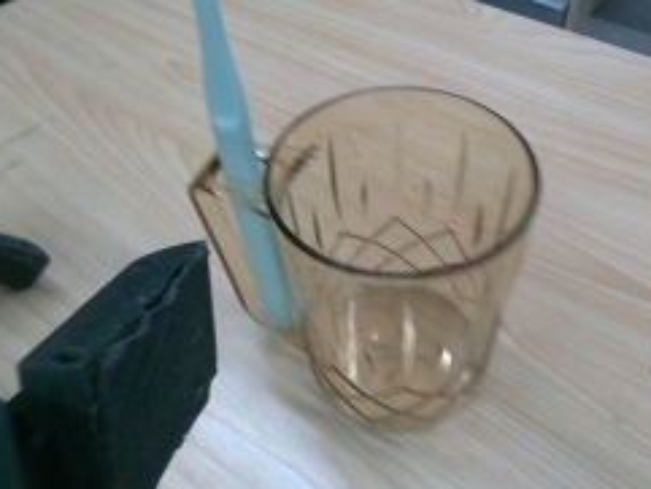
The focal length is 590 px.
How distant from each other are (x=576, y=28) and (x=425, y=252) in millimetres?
1533

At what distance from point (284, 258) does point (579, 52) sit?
12.04 inches

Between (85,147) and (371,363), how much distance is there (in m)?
0.239

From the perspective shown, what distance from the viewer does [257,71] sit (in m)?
0.384

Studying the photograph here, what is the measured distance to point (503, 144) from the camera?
0.576 ft

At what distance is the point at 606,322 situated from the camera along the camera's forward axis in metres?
0.239

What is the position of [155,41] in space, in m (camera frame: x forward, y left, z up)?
(0.417, 0.116, 0.140)

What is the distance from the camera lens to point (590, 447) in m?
0.205

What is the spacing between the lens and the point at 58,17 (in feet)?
1.468

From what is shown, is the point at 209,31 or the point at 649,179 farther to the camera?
the point at 649,179

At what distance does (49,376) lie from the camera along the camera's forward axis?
0.065m

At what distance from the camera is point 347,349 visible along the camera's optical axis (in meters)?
0.179

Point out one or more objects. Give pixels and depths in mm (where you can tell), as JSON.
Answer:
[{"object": "amber see-through cup", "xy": [403, 247]}, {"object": "pale blue toothbrush", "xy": [228, 125], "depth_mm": 180}]

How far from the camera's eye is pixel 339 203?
0.218 m

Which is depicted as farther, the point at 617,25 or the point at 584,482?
the point at 617,25

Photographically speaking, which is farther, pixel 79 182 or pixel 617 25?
pixel 617 25

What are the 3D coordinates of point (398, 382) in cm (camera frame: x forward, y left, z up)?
(18.8, -2.4, -4.4)

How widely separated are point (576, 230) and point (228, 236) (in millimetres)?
169
